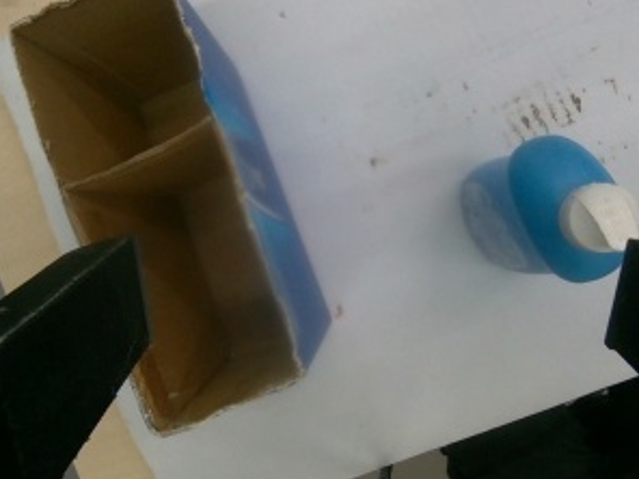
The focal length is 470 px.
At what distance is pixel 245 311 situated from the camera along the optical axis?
42.0 cm

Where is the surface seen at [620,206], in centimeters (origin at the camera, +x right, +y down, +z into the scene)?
(13.8, -1.5, 21.0)

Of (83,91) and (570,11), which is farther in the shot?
(570,11)

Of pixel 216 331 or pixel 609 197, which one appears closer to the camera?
pixel 609 197

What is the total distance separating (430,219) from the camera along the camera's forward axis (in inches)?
16.11

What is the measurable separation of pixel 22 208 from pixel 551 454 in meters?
0.619

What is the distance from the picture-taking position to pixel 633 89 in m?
0.388

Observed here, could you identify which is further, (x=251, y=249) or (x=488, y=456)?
(x=488, y=456)

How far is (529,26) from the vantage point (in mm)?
396

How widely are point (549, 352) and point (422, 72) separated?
0.269m

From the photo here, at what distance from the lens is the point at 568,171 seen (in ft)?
0.775

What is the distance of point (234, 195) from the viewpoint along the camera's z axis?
0.420 meters

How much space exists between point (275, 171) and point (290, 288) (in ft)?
0.525

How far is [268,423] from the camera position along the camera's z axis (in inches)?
16.91

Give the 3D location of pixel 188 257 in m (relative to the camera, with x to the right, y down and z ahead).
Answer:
(-0.111, 0.016, 0.402)

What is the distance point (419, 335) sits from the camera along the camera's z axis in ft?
1.354

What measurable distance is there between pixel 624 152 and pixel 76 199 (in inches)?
16.57
